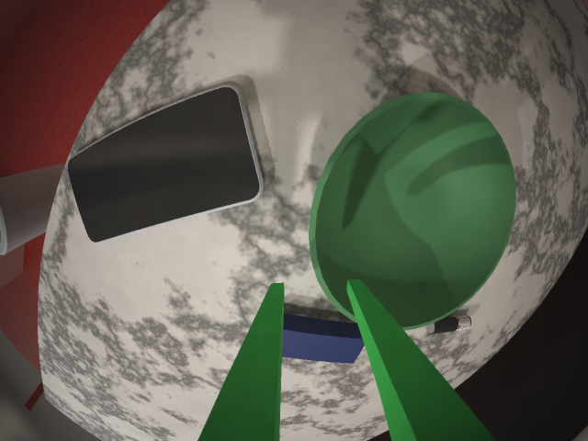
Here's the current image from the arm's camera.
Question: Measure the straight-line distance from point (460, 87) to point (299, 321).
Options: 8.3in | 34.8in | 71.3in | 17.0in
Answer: 8.3in

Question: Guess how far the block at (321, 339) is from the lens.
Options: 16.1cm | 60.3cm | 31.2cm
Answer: 16.1cm

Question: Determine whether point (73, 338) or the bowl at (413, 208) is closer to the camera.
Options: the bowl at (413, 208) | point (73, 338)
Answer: the bowl at (413, 208)

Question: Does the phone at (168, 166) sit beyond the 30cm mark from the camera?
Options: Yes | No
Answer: No

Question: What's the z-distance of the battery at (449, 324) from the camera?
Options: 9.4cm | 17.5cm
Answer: 17.5cm

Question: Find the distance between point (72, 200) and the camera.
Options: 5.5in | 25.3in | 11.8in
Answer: 5.5in

